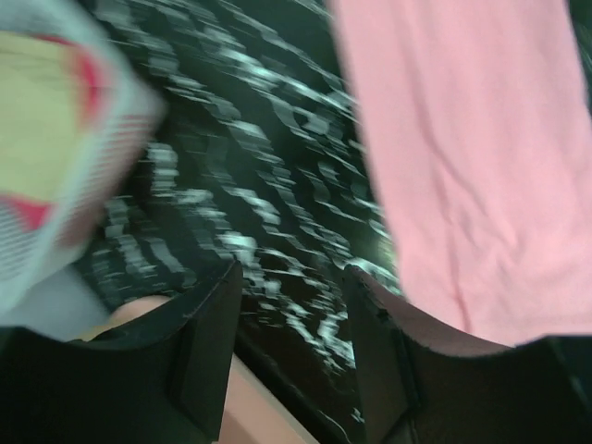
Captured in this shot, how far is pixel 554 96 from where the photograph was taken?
289 mm

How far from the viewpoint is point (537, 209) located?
1.010 ft

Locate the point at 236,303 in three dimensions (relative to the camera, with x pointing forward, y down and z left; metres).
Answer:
(0.137, 0.030, 0.023)

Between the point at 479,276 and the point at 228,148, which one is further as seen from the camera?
the point at 228,148

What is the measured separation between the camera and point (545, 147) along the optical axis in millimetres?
297

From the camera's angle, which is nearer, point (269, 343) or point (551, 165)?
point (551, 165)

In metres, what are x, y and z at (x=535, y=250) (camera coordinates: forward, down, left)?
(0.313, 0.022, -0.208)

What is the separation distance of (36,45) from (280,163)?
1.087 feet

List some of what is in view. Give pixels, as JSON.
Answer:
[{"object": "white mesh basket", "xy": [116, 148]}]

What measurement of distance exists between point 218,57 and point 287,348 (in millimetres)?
338

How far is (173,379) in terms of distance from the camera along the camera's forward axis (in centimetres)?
6.7

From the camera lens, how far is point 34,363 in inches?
1.43

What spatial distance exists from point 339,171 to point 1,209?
0.496 meters

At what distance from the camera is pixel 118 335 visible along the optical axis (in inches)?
2.88

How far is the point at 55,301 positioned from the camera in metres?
0.513

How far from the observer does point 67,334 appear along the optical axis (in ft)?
1.657

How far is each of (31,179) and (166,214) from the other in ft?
0.620

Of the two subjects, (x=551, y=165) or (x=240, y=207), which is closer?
(x=551, y=165)
